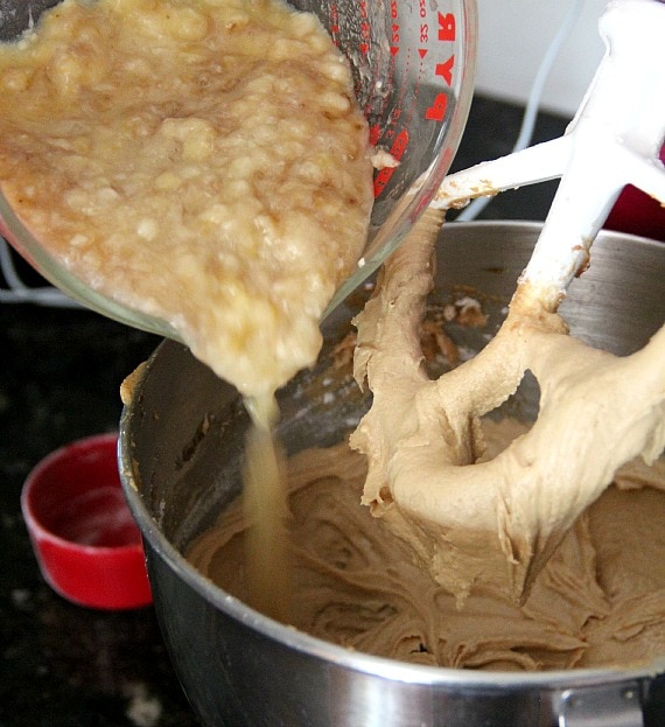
I'd like the distance from the camera to the point at (x=547, y=170). No need to be exact.
Answer: 53 cm
From where this photo was taken, how far away is the red plastic cup at (x=86, y=528)? No need to be exact.
Answer: 68 cm
Which is further off, the point at (x=366, y=550) or the point at (x=341, y=50)?
Answer: The point at (x=366, y=550)
Estimate how far from the lens the point at (x=266, y=515) is. No need to be exact.
Answer: 59 cm
How far is the red plastic cup at (x=86, y=528) away from the point at (x=547, y=170)? No need to be exact.
Answer: 28 cm
